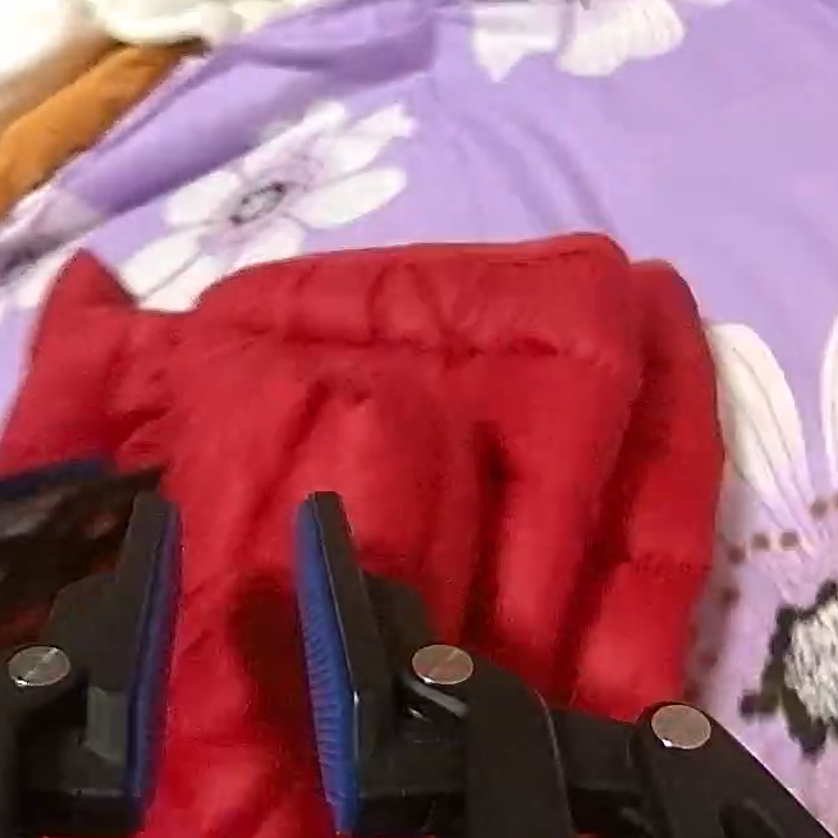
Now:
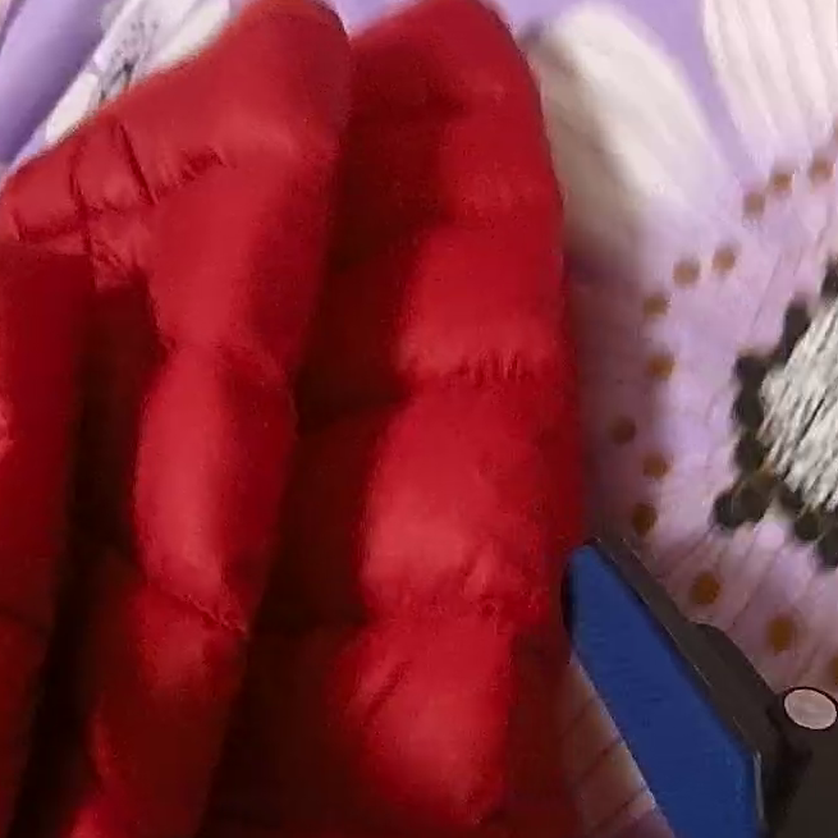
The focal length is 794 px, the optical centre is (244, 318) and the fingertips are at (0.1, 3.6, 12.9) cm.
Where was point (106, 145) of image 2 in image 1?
[408, 285]
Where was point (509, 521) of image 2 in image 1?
[660, 674]
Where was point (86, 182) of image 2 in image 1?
[387, 309]
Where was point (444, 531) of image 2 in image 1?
[625, 668]
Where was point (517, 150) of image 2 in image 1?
[702, 413]
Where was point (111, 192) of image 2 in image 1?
[409, 328]
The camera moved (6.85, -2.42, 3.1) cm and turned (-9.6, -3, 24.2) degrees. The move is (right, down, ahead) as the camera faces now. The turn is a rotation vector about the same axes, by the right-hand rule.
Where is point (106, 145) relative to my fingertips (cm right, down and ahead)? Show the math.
In image 1: (408, 285)
Lens distortion: small
With the camera's turn undone = (408, 285) rotated by (9.6, 3, -24.2) degrees = (398, 76)
Shift in x = 398 − 106 = 292 px
Pixels from centre = 398 − 244 = 154 px
Depth = (focal length × move right − pixels from centre × move ahead) ÷ shift = (794 × 6.85 − 154 × 3.1) ÷ 292 = (5438.9 − 477.4) ÷ 292 = 4961.5 ÷ 292 = 17.0 cm
Right of the camera = (x − centre x) × depth ÷ focal length = (106 − 244) × 17.0 ÷ 794 = -3.0 cm
Down from the camera = (y − centre y) × depth ÷ focal length = (145 − 318) × 17.0 ÷ 794 = -3.7 cm
Offset = (right, down, depth) − fingertips = (-3.0, -3.7, 17.0) − (0.1, 3.6, 12.9) = (-3.1, -7.3, 4.1) cm
Between the fingers? no
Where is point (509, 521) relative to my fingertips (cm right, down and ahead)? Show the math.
In image 1: (660, 674)
Lens distortion: too large to triangulate
Estimated depth ≈ 11.0 cm
Right of the camera ≈ 3.9 cm
Down from the camera ≈ 3.0 cm
Offset = (right, down, depth) − fingertips = (3.9, 3.0, 11.0) − (0.1, 3.6, 12.9) = (3.8, -0.6, -1.9) cm
Between the fingers? maybe
